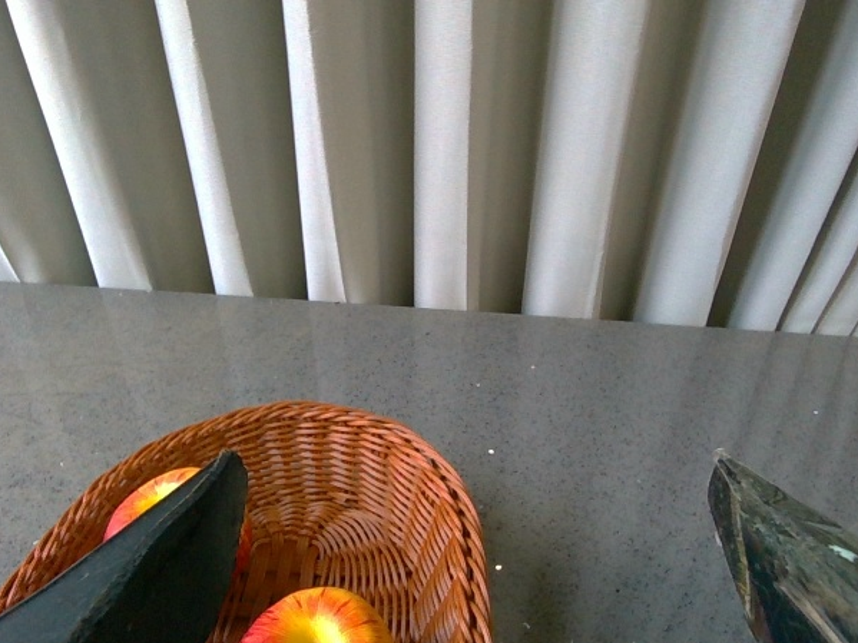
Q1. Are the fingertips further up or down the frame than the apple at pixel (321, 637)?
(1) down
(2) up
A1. 2

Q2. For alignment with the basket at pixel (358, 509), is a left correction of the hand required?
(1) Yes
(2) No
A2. 1

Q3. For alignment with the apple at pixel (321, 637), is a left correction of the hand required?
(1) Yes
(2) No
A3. 1

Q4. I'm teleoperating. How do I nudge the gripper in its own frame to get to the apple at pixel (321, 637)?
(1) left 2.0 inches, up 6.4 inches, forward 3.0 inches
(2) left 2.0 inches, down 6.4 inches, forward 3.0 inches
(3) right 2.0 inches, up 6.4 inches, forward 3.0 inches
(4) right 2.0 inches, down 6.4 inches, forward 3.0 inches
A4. 2

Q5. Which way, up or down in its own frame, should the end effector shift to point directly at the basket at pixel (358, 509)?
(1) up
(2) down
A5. 2

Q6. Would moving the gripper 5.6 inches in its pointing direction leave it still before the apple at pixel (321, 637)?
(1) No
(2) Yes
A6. 1

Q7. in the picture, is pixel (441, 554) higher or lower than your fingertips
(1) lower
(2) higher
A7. 1

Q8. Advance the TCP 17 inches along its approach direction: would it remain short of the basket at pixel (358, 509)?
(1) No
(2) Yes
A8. 1

